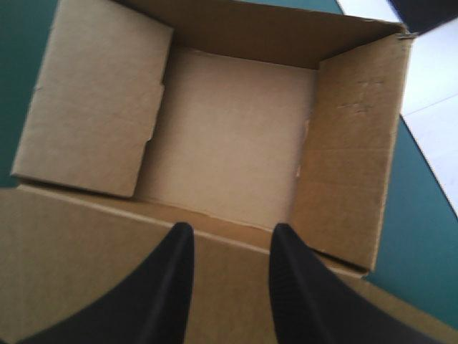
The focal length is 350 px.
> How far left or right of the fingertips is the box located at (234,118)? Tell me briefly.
Roughly 0.4 cm to the right.
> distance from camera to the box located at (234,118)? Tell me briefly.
37.0 cm.
